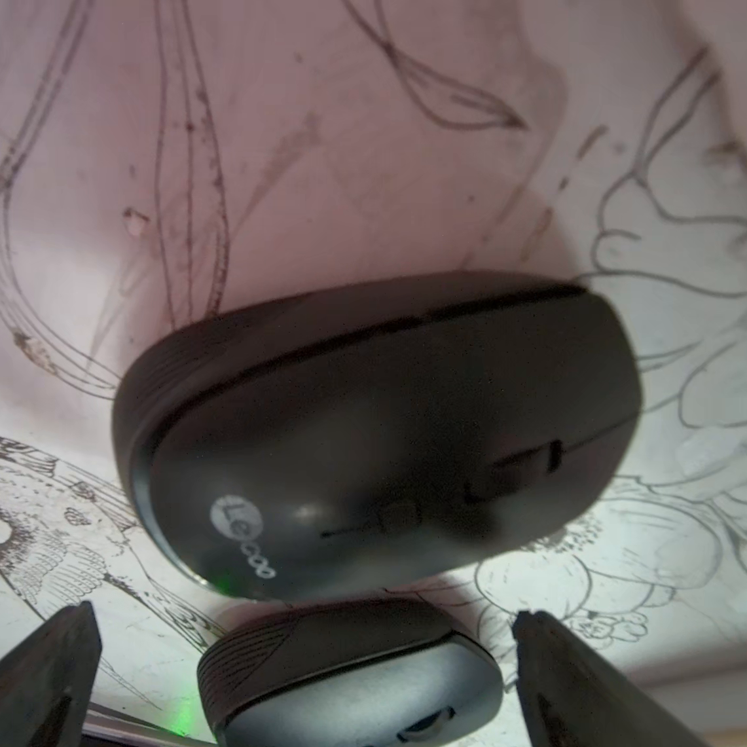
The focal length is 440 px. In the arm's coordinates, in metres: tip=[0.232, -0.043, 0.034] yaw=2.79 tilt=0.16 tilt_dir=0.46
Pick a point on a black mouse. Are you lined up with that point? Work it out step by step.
Black mouse: at (351, 685)
Spot straight below the gripper: (320, 522)
Gap right in the picture: about 0.011 m
Gap up in the picture: about -0.041 m
Picture right, in the arm's axes = (cos(yaw), sin(yaw)) = (cos(2.79), sin(2.79)) = (-0.939, 0.344)
Picture up, in the arm's axes = (-sin(yaw), cos(yaw)) = (-0.344, -0.939)
Move = gap right * picture right + gap up * picture up = 0.011 * (-0.939, 0.344) + (-0.041) * (-0.344, -0.939) = (0.004, 0.042) m
Target = tip + move = (0.232, -0.043) + (0.004, 0.042) = (0.236, -0.001) m
Length of the move = sqrt(0.004^2 + 0.042^2) = 0.042 m
Lined up (within 0.02 m)? 0.042 >= 0.02, so no
